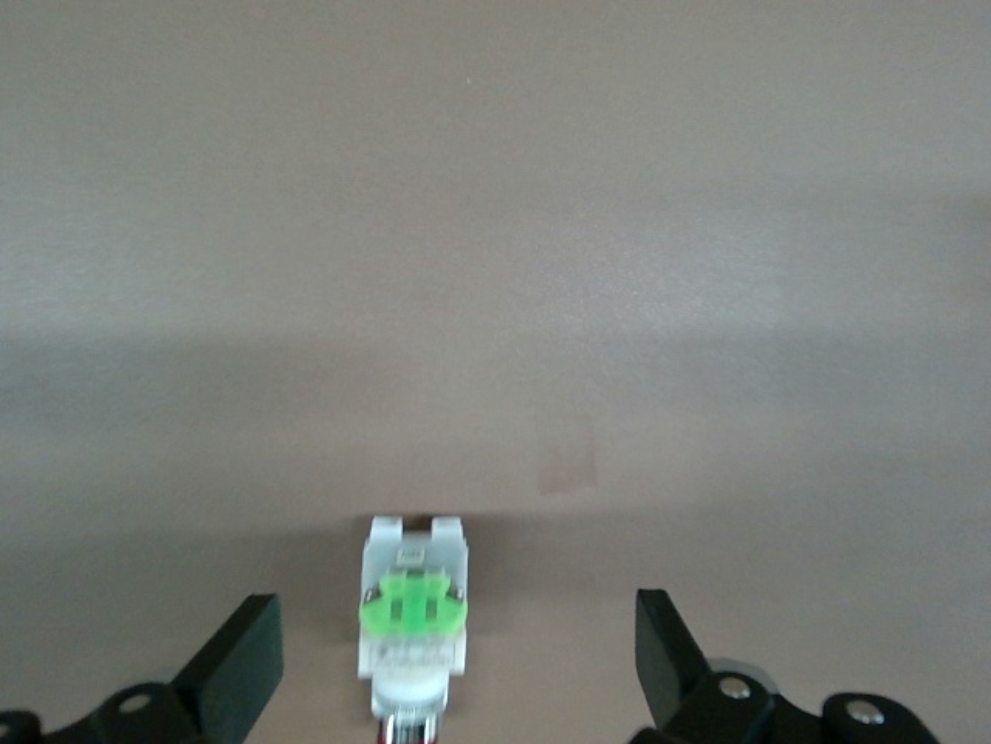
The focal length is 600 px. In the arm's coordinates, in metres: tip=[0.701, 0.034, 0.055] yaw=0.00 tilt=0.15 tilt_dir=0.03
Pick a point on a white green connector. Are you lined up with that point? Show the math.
White green connector: pixel (409, 619)
Going straight down, the gripper lands at: (449, 540)
Gap right in the picture ≈ -0.016 m
Gap up in the picture ≈ -0.023 m
Picture right, in the arm's axes = (cos(yaw), sin(yaw)) = (cos(0.00), sin(0.00)) = (1.000, 0.000)
Picture up, in the arm's axes = (-sin(yaw), cos(yaw)) = (0.000, 1.000)
Move = gap right × picture right + gap up × picture up = -0.016 × (1.000, 0.000) + (-0.023) × (0.000, 1.000) = (-0.016, -0.023) m
Target = tip + move = (0.701, 0.034) + (-0.016, -0.023) = (0.685, 0.011) m
Length of the move = √((-0.016)² + (-0.023)²) = 0.028 m
Lined up (within 0.02 m)? 0.028 ≥ 0.02, so no
